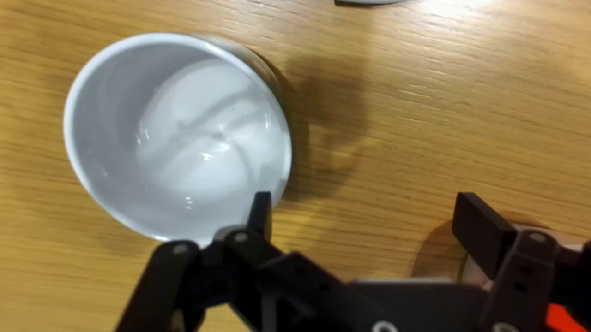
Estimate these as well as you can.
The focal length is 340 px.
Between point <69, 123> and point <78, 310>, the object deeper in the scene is point <78, 310>.
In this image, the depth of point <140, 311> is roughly 8.3 centimeters.
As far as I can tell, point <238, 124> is 25.4 centimeters from the camera.
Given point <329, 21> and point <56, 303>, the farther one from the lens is point <56, 303>.
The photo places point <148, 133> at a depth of 23.6 centimeters.
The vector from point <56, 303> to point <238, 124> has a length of 27.1 centimeters.
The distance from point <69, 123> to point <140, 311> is 12.9 centimeters.
